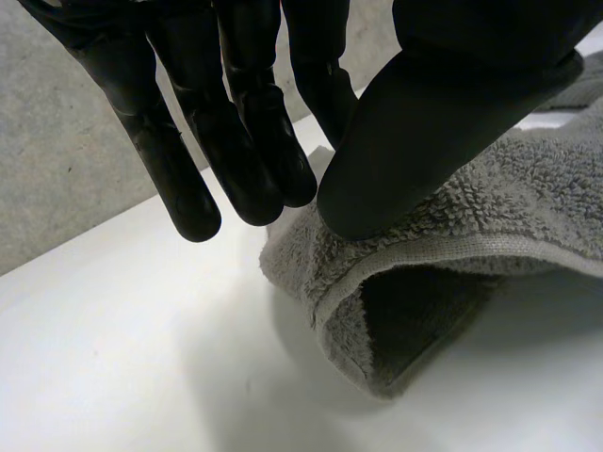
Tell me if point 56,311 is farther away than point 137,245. no
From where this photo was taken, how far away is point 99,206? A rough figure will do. Depth: 622 millimeters.
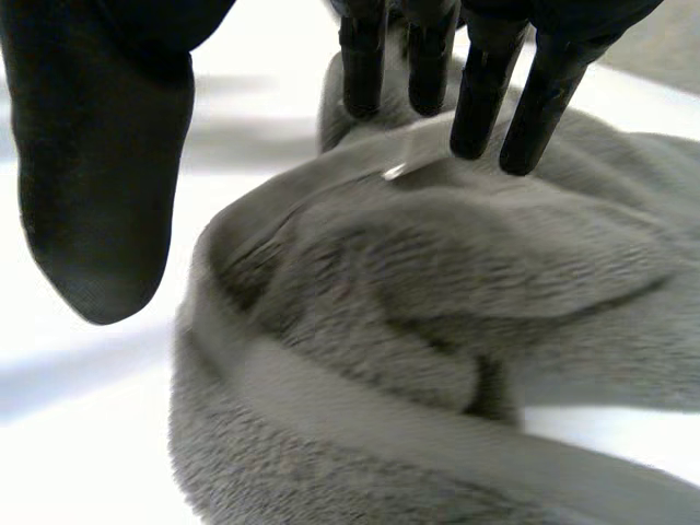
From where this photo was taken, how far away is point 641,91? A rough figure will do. Depth: 657 millimeters.
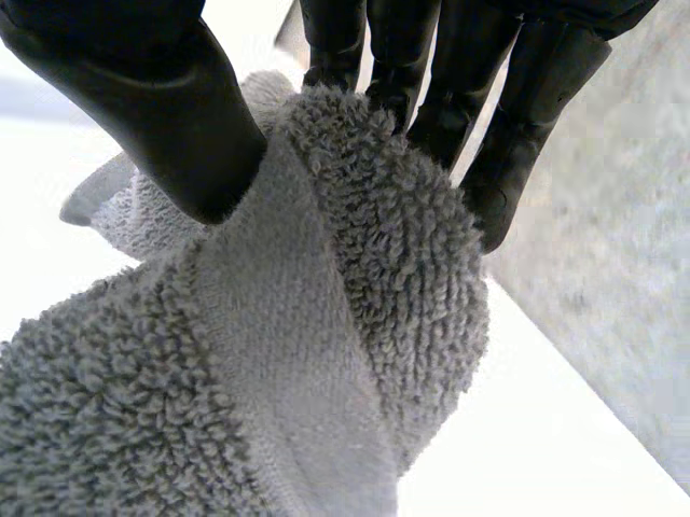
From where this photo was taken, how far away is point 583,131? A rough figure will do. Depth: 577 millimeters.
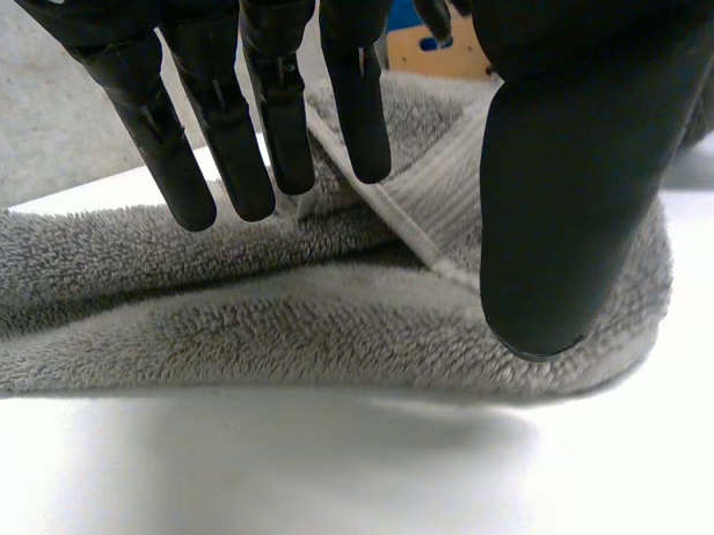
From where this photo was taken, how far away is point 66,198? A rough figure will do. Depth: 594 millimeters.
